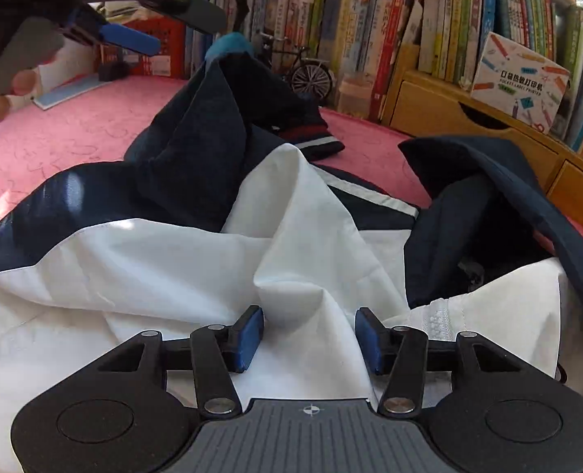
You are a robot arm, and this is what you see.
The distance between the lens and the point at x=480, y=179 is 19 cm.
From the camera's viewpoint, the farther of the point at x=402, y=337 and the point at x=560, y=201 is the point at x=560, y=201.
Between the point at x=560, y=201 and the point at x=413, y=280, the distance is 30 cm.
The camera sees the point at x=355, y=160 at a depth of 32 cm.
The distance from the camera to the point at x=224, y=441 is 5 cm.
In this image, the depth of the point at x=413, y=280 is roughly 18 cm.
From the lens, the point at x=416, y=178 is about 31 cm away.
